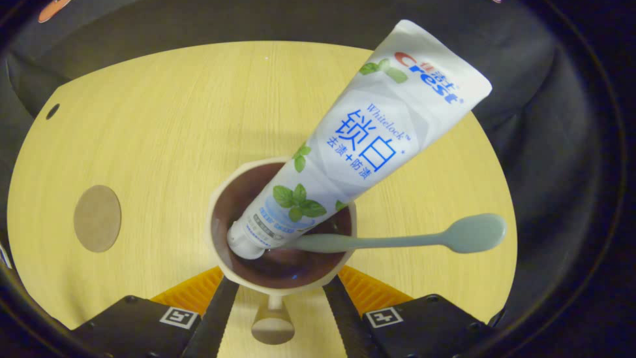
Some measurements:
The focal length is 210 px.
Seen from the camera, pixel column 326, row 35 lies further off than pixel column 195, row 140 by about 13 centimeters.
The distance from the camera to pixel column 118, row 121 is 20 centimeters.
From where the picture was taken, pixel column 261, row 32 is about 31 centimeters away.
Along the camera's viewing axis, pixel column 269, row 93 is 27 centimeters out.
